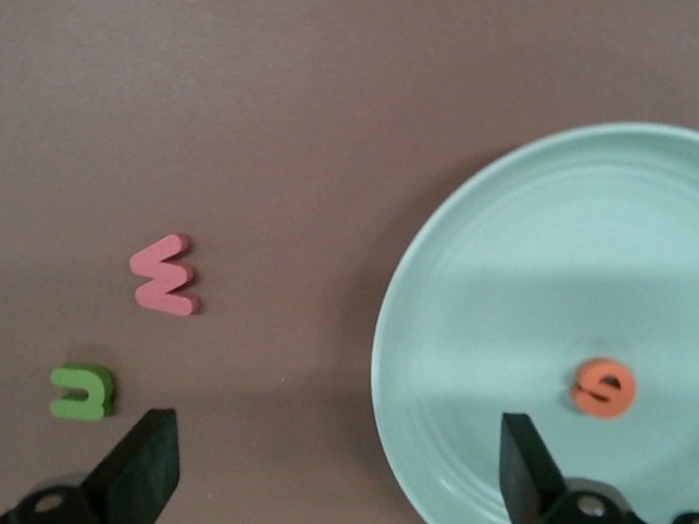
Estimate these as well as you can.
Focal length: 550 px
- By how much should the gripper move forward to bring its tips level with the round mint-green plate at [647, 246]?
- Approx. 76 millimetres.
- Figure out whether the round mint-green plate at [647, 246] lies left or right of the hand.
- I'm going with right.
